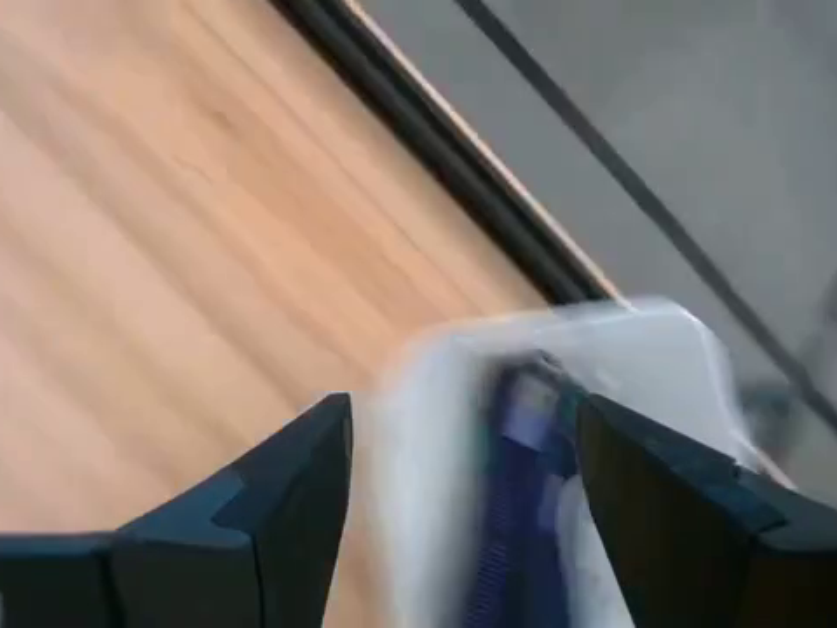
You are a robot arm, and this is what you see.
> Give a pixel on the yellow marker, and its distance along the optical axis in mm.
Yellow marker not found
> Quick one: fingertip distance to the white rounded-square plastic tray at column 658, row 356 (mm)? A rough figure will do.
164 mm
